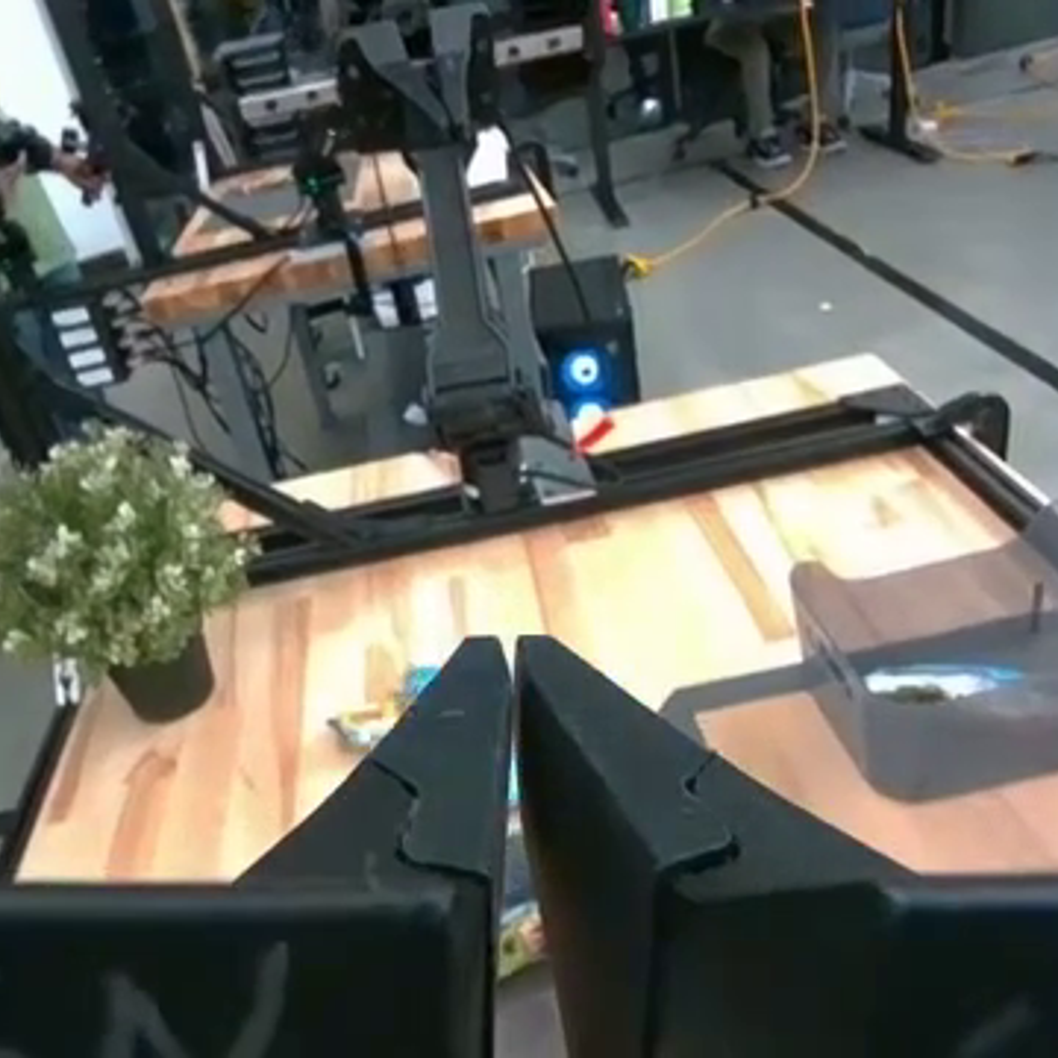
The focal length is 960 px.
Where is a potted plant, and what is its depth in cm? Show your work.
Location: (104, 556)
Edges: (74, 662), (143, 438)
Span in pixels = sqrt((143 - 74)^2 + (662 - 438)^2) = 234 px
Real span ≈ 15.6 cm
Distance from the camera = focal length * real span / span in pixels = 960 * 15.6 / 234 = 64.0 cm
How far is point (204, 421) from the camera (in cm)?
203.3
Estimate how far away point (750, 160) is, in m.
4.705
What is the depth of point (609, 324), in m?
2.153
